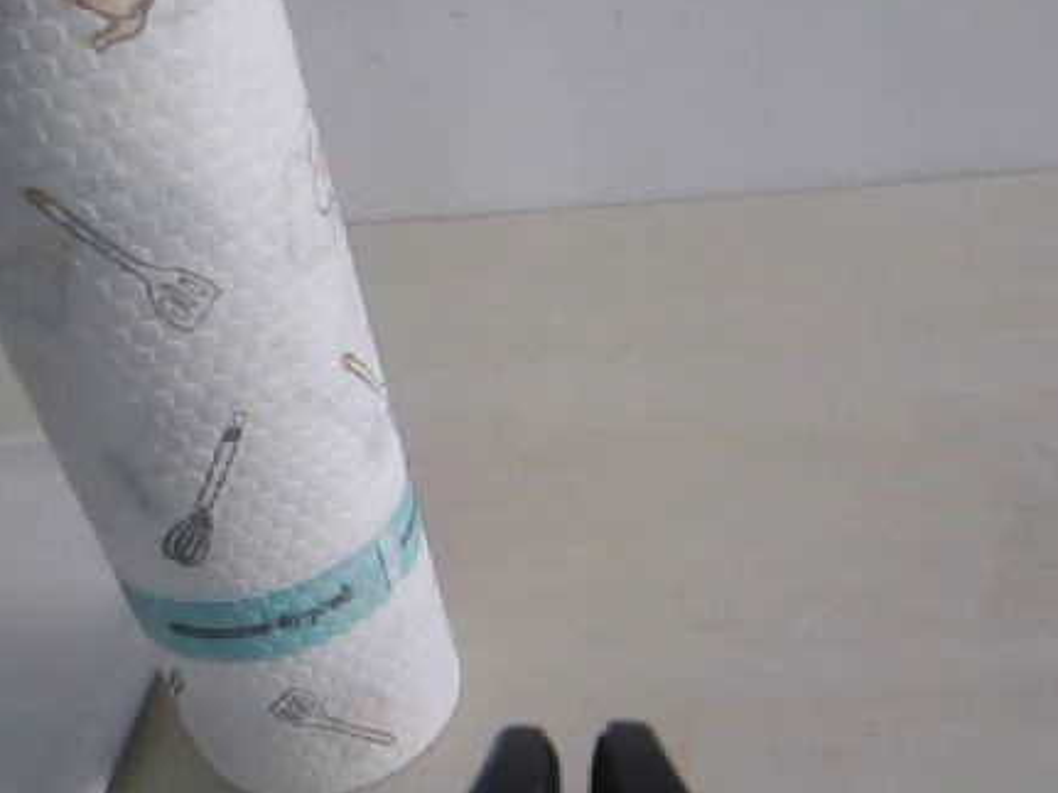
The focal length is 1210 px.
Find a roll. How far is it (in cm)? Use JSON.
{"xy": [104, 111], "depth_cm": 22.6}
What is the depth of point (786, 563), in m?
0.408
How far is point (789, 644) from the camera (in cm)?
37.7
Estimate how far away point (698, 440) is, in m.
0.474
